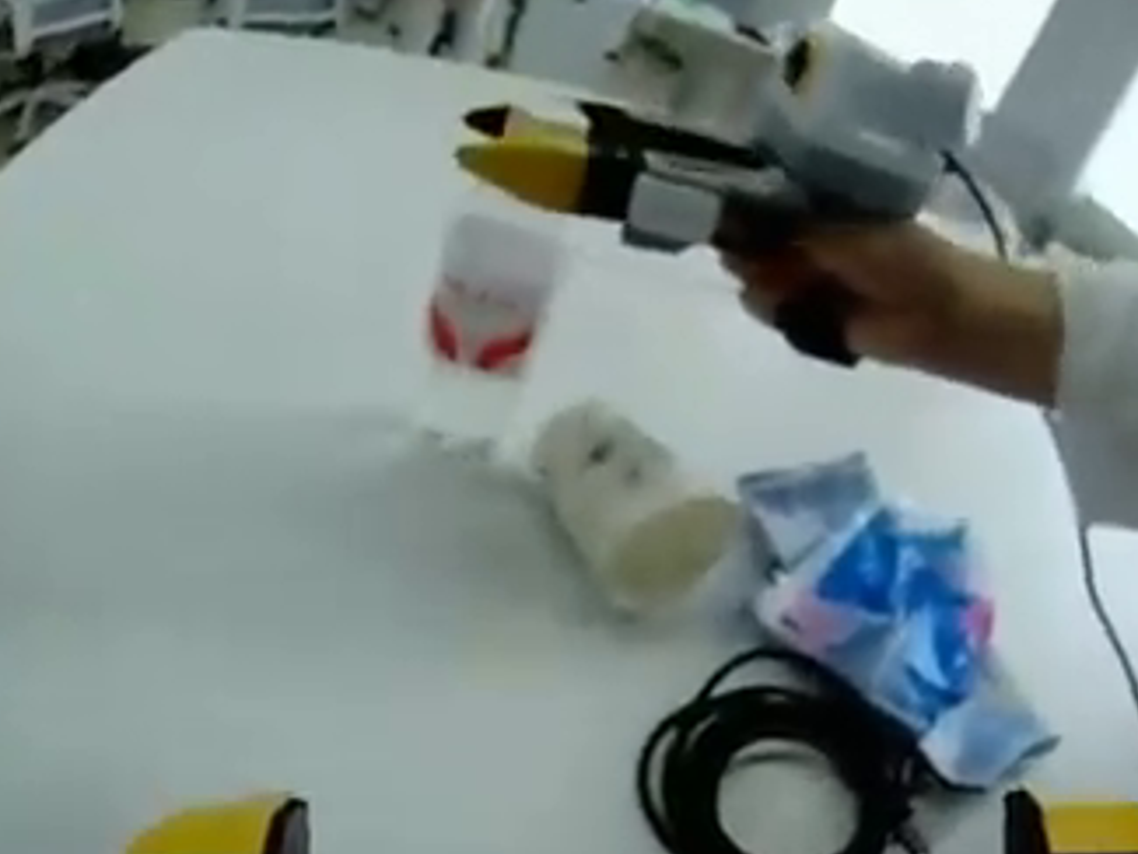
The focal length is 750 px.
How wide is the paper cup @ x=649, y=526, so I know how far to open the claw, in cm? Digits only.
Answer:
5.9
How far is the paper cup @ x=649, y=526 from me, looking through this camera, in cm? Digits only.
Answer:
30.0
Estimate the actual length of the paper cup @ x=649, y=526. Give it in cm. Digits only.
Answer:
9.8
